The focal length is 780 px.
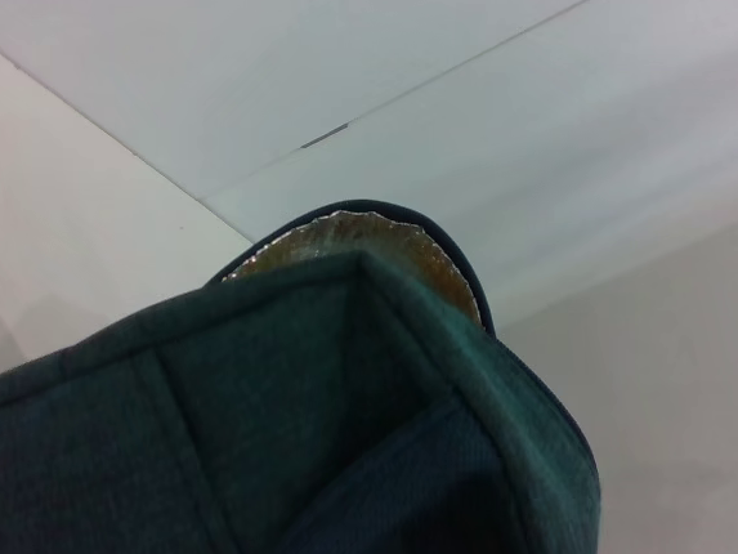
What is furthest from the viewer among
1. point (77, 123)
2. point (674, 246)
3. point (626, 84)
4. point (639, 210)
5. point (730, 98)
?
point (674, 246)

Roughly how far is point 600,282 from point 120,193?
1.217 m

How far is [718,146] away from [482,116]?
48.0 centimetres

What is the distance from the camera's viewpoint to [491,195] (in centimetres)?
90.5

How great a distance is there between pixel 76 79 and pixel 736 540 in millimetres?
1457

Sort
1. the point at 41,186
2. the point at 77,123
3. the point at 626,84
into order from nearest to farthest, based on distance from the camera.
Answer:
the point at 41,186 < the point at 77,123 < the point at 626,84

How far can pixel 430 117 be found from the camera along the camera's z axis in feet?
2.241

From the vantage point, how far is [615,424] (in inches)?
60.22

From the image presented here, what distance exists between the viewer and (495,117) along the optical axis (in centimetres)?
72.8

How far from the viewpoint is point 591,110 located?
0.793m

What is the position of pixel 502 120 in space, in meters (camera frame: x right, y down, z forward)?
(0.125, -0.147, 0.738)

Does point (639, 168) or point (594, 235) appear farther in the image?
point (594, 235)

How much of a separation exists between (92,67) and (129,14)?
0.156 feet

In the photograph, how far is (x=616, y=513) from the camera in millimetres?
1512

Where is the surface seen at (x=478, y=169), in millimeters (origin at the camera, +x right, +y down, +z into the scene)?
(114, -112, 821)

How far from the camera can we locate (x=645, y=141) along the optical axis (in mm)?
929

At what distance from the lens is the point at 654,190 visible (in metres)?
1.124

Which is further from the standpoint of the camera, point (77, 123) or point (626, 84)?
point (626, 84)

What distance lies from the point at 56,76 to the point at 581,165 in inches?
24.79

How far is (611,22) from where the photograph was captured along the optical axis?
651 mm

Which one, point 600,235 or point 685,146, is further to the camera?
point 600,235

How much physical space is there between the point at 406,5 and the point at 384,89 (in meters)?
0.091

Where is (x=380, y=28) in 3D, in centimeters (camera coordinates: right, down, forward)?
(0.8, -17.0, 54.0)
